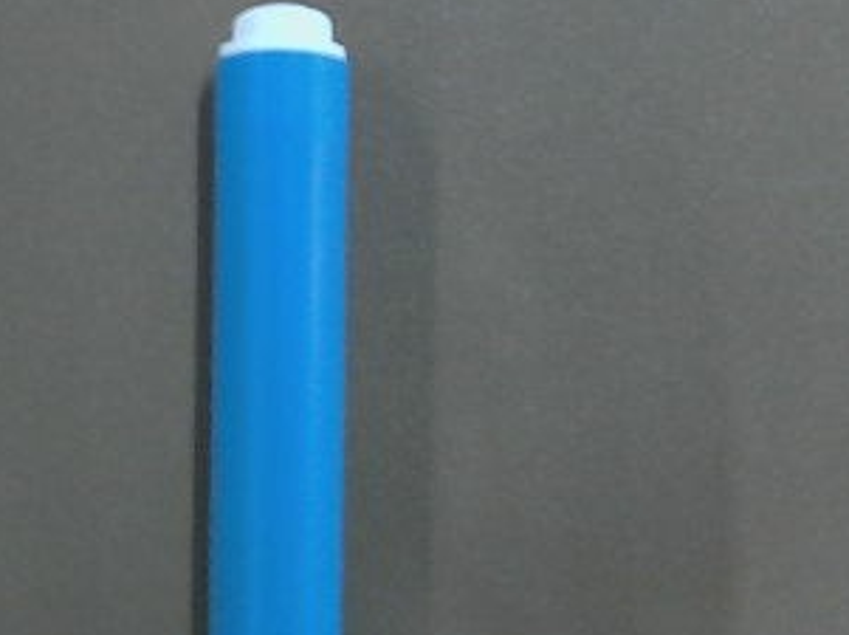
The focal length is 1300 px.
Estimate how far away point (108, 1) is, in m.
0.163
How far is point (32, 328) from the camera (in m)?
0.160
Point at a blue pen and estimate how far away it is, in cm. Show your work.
Location: (283, 74)
Edges: (213, 442), (342, 444)
Size in the image = sqrt((342 - 213)**2 + (444 - 442)**2) = 129 px
True size ~ 1.5 cm
Distance = focal length * true size / size in the image = 1300 * 1.5 / 129 = 15.1 cm
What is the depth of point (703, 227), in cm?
16.2
